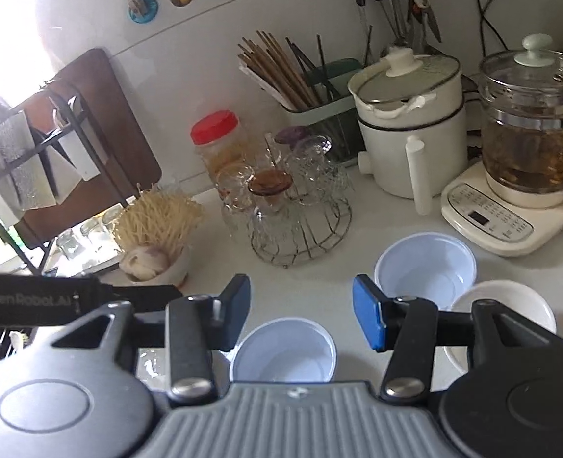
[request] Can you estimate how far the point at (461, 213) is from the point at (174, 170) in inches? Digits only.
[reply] 22.3
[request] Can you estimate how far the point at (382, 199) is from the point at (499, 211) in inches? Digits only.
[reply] 7.9
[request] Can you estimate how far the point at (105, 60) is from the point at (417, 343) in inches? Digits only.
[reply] 27.8
